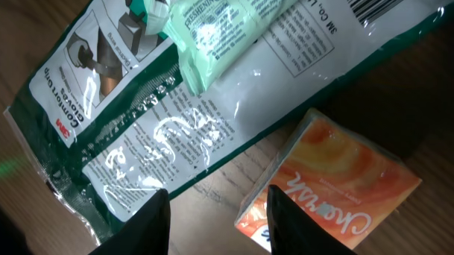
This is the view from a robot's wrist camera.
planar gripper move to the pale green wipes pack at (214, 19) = 0.000 m to the right, 0.067 m up
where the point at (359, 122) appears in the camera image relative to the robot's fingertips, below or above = above
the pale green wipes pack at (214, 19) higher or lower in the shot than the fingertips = higher
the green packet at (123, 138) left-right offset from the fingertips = 0.060 m to the left
